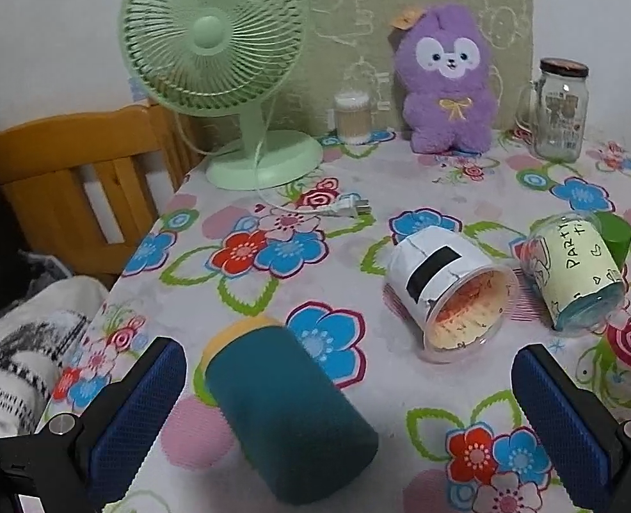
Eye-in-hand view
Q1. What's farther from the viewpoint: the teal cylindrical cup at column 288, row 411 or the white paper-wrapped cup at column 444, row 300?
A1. The white paper-wrapped cup.

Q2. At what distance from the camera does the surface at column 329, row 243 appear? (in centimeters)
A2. Roughly 39.5 cm.

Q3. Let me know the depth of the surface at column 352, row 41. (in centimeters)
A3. Roughly 54.0 cm.

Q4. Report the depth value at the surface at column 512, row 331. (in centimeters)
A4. Roughly 27.1 cm.

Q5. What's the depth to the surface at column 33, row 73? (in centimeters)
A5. Roughly 57.0 cm.

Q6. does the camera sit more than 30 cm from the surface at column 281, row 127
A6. Yep.

